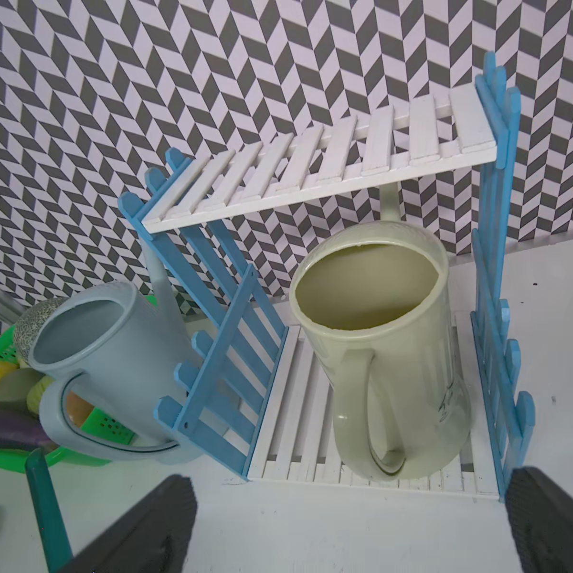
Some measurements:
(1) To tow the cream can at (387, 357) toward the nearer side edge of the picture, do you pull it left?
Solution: no
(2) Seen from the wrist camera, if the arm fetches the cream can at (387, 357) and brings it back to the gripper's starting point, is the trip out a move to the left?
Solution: no
